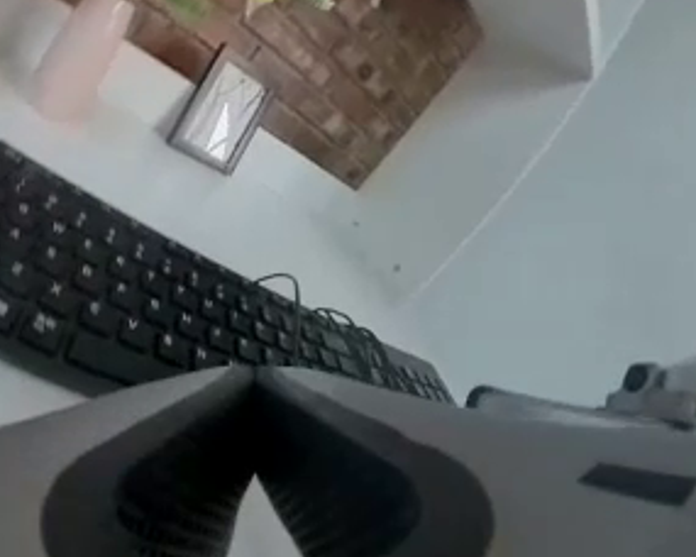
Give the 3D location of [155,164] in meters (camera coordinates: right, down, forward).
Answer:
(-0.197, -0.112, 0.330)

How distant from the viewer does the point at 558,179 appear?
56.2 cm

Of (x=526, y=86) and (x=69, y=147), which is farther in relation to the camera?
(x=526, y=86)

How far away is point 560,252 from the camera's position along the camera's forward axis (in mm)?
565

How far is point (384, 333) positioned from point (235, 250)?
0.234 meters

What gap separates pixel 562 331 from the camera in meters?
0.563

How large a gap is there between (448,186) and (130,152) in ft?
1.695

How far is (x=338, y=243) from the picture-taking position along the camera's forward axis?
2.088 feet

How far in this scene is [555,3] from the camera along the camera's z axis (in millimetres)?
413

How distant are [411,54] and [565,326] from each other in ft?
1.830

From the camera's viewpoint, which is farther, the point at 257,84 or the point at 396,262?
the point at 396,262

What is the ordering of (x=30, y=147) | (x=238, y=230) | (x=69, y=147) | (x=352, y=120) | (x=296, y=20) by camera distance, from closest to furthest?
(x=30, y=147) → (x=69, y=147) → (x=238, y=230) → (x=296, y=20) → (x=352, y=120)

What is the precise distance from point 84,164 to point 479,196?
1.884 ft

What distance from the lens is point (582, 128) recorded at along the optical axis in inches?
21.36

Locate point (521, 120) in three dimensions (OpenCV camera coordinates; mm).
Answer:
(306, -249, 586)

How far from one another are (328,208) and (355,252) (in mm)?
101

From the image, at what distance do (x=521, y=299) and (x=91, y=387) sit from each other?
0.592 meters

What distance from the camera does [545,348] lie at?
57.4 cm

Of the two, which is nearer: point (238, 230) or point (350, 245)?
point (238, 230)

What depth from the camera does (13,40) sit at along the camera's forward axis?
21.4 centimetres

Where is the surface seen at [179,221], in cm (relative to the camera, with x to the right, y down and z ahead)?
(-14.7, -4.6, 29.8)

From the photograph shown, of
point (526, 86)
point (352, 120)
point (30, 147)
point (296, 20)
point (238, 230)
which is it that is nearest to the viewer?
point (30, 147)

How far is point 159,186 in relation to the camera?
12.21 inches
